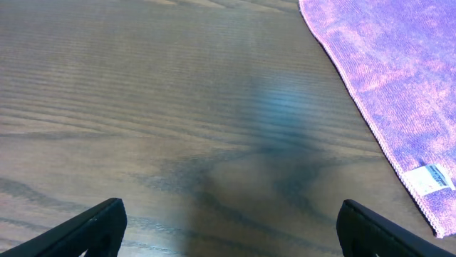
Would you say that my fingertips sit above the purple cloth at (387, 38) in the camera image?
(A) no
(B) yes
(A) no
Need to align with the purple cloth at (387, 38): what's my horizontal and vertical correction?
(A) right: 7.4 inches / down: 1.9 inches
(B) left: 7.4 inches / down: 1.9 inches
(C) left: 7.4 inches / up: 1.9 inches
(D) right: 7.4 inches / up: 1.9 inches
(D) right: 7.4 inches / up: 1.9 inches
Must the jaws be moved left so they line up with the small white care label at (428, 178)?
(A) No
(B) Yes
(A) No
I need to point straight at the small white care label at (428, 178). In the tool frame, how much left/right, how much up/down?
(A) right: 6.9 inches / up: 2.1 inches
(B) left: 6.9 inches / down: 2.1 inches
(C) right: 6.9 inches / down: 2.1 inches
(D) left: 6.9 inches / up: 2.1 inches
(C) right: 6.9 inches / down: 2.1 inches
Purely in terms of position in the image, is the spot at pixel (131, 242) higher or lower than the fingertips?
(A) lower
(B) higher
(A) lower
